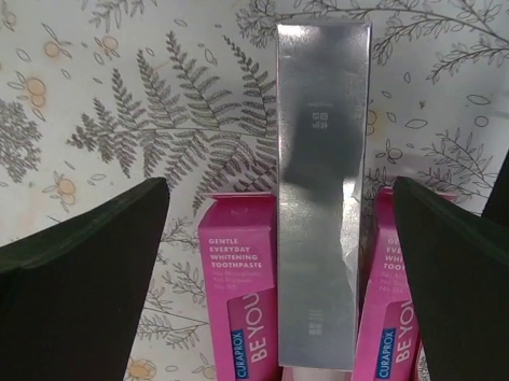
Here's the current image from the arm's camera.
How far does the hand need to go straight ahead to be even with the silver box near [324, 56]? Report lengths in millimetres.
Answer:
49 mm.
How big is the sideways gap from the hand to the pink box near [237, 226], and which way? Report lengths in millimetres.
Answer:
21 mm left.
From the fingertips, how far forward (along the gripper axis) is the pink box near [237, 226]? Report lengths in millimetres.
Answer:
15 mm.
aligned with the silver box near [324, 56] within 48 mm?
Answer:
Yes.
